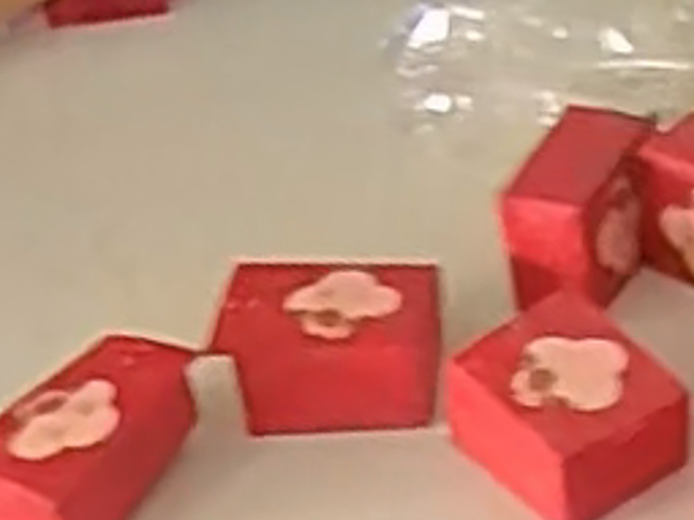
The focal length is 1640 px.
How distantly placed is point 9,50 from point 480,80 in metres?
0.629

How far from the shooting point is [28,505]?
1.083 metres

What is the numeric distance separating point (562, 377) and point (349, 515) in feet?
0.557

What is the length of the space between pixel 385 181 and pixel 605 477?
516 mm

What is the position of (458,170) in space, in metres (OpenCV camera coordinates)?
(0.096, -0.077, 1.414)

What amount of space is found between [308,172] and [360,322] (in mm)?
430

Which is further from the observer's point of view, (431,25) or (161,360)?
(431,25)

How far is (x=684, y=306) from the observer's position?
1259 mm

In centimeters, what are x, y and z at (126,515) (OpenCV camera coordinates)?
(-14.8, 17.3, 111.6)

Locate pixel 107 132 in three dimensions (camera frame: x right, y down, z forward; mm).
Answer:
(-253, -134, 1797)

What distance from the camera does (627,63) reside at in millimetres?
1485

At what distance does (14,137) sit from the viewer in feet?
6.006

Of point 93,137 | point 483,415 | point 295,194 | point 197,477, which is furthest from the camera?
point 93,137

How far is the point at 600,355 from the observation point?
106.8 cm

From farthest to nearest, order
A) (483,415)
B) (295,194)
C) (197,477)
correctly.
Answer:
(295,194), (197,477), (483,415)

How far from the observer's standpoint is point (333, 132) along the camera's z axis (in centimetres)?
158.4

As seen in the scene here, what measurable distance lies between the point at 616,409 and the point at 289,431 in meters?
0.266

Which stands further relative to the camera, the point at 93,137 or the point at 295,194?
the point at 93,137

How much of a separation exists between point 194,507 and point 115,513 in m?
0.054

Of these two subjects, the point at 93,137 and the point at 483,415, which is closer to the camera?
the point at 483,415

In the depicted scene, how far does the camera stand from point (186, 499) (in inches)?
45.08

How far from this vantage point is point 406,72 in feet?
5.113

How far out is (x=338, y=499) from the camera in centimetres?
110.7
